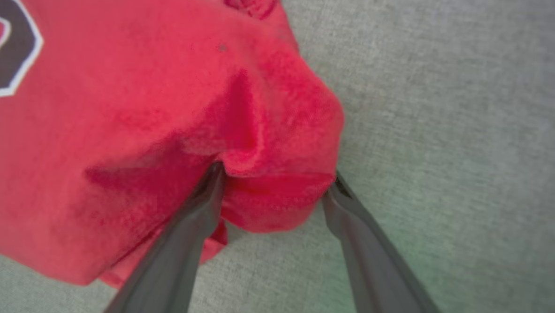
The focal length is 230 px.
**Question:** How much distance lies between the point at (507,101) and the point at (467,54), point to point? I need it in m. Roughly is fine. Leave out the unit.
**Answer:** 0.02

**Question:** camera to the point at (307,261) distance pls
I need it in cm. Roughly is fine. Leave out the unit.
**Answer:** 9

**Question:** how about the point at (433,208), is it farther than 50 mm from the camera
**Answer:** Yes

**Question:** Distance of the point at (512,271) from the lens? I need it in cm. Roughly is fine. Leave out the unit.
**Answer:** 8

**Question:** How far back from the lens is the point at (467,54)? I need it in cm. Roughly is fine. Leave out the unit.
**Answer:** 9

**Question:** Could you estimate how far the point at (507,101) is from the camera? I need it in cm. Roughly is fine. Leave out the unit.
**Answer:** 9

